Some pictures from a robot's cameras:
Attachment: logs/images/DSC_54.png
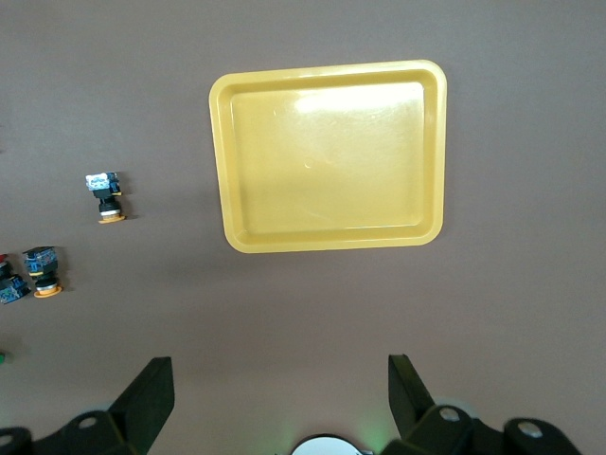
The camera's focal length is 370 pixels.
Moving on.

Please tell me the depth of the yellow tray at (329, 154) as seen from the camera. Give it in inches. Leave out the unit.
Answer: 21.8
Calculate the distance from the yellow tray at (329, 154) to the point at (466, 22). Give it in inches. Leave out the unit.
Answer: 10.2
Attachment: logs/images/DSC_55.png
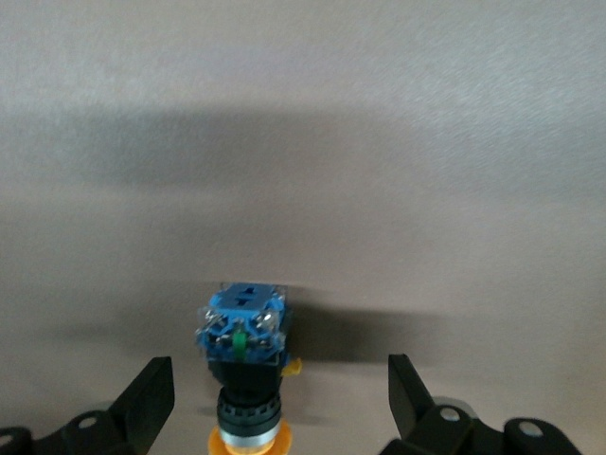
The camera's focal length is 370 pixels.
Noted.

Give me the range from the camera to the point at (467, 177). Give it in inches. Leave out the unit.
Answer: 5.8
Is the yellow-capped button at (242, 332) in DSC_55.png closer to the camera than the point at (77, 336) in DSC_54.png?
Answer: yes
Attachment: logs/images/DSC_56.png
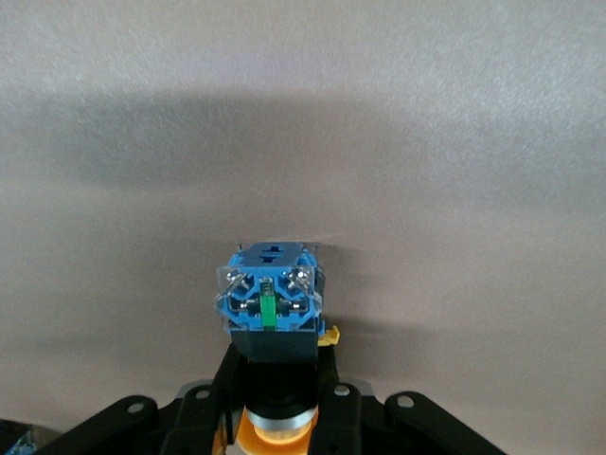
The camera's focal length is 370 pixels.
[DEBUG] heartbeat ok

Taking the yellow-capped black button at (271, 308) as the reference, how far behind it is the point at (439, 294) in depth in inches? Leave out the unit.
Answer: 1.0
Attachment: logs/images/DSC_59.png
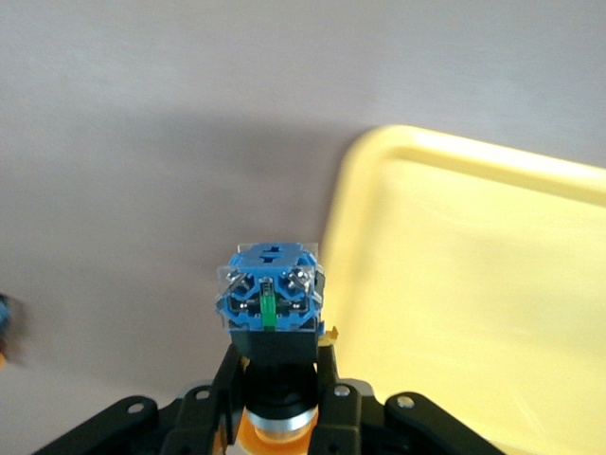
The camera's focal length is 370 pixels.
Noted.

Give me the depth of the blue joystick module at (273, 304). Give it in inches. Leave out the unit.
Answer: 4.7
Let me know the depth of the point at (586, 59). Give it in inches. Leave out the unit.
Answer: 9.3
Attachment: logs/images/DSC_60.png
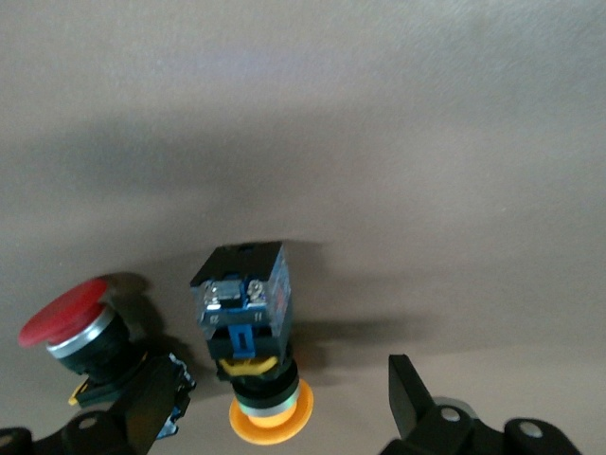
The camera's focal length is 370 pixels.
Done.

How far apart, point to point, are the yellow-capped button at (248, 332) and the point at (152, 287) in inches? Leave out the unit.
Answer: 2.7
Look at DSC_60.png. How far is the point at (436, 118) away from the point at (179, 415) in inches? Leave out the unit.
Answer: 6.7
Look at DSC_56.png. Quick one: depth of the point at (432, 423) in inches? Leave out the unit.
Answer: 3.9
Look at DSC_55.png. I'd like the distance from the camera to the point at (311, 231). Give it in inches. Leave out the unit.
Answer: 6.3
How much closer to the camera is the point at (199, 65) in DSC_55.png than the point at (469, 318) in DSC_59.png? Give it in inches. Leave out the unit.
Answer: 5.9
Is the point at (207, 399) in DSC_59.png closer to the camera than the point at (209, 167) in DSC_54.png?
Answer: yes
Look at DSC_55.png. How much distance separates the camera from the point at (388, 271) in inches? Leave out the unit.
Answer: 6.3
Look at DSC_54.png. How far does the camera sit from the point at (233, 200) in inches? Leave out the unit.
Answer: 22.1
